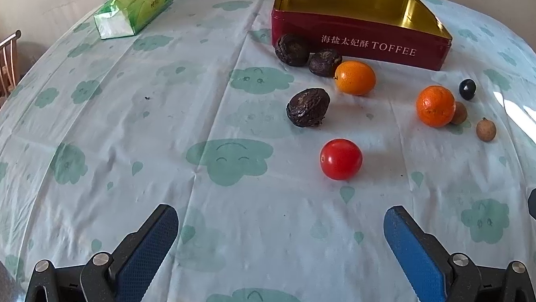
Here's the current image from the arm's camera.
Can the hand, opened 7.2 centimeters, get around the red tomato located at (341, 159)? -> yes
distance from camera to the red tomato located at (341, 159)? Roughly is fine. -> around 17 centimeters
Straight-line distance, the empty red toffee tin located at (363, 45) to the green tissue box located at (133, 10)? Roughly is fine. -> around 35 centimeters
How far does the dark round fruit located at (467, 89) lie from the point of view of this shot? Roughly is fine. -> around 23 centimeters
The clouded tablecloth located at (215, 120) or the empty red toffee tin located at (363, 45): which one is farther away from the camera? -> the empty red toffee tin
